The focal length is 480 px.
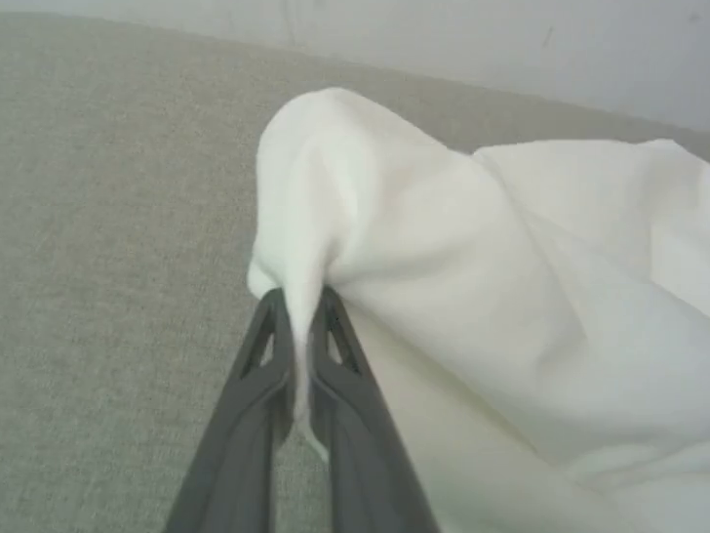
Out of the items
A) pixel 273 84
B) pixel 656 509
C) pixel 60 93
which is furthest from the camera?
pixel 273 84

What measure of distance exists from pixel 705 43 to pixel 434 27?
0.886 feet

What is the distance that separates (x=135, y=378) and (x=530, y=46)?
49.3 cm

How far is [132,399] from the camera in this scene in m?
0.160

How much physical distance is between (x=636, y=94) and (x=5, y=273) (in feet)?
1.955

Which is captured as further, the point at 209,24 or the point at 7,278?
the point at 209,24

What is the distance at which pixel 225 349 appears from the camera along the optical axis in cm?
17.6

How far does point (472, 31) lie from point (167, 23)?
31.9cm

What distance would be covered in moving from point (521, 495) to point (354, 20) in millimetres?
459

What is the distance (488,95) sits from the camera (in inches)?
14.41

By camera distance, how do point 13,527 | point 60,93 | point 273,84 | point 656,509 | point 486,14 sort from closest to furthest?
point 13,527
point 656,509
point 60,93
point 273,84
point 486,14

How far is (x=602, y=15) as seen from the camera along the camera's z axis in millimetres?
466

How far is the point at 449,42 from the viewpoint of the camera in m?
0.492

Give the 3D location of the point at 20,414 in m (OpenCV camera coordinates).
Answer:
(-0.109, 0.048, 0.151)

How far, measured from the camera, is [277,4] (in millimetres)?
467

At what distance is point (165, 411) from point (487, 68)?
19.04 inches

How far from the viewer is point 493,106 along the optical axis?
1.163 feet

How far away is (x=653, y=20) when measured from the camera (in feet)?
1.535

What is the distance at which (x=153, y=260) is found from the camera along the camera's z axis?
0.640 feet

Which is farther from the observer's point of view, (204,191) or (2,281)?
(204,191)

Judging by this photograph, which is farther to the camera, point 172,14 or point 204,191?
point 172,14

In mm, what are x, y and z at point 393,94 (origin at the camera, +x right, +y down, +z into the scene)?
(26, -119, 331)

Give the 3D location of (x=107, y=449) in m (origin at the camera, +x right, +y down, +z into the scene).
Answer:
(-0.078, 0.058, 0.150)
